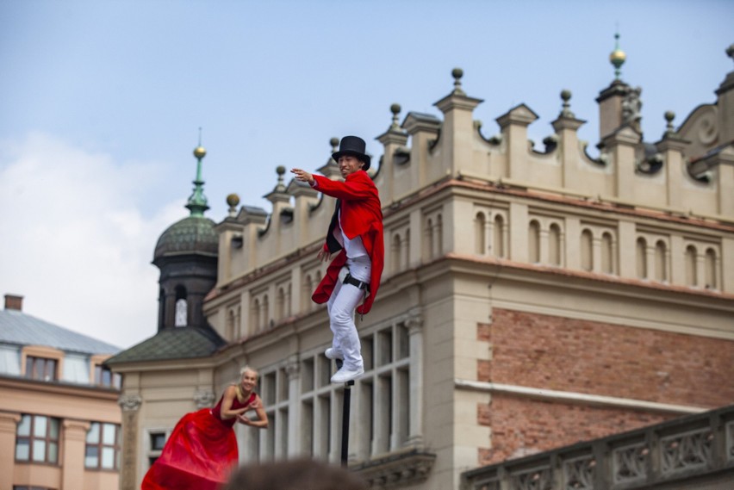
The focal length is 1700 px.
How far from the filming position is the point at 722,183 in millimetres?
32562

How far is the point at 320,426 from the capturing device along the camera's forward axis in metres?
33.5

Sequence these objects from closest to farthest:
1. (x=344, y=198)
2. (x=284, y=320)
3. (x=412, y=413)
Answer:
(x=344, y=198) → (x=412, y=413) → (x=284, y=320)

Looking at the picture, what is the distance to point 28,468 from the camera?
5966 centimetres

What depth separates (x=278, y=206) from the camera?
1465 inches

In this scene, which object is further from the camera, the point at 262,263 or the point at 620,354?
the point at 262,263

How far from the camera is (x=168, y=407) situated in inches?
1532

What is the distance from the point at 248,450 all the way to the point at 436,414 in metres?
8.27

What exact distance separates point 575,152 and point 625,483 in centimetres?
964

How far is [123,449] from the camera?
38906 millimetres

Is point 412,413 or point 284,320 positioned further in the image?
point 284,320

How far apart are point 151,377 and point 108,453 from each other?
23.9 m

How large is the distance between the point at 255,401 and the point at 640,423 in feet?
62.9

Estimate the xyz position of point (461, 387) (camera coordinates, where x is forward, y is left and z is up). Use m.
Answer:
(28.91, -1.61, -2.44)

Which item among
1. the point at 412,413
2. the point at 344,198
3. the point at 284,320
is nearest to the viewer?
the point at 344,198

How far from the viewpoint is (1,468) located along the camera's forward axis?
194 feet

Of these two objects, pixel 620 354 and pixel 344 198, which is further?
pixel 620 354

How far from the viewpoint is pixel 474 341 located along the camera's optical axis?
29.3m

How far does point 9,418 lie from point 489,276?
110 ft

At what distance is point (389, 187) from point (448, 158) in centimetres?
221

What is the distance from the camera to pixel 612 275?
102ft

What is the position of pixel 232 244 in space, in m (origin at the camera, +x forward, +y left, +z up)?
(39.19, 3.11, 0.02)

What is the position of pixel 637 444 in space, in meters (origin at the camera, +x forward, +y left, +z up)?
(23.30, -3.72, -2.74)
